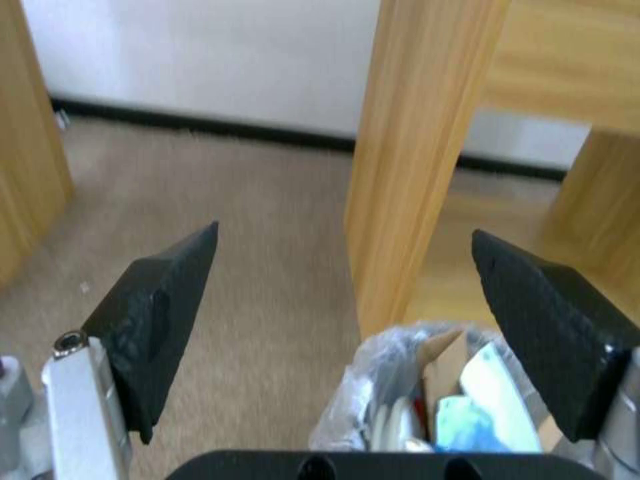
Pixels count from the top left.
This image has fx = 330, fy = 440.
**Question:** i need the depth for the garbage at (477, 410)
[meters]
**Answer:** 0.295

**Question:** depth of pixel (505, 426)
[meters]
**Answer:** 0.289

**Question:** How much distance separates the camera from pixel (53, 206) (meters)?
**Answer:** 0.666

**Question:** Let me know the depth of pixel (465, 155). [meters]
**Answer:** 1.089

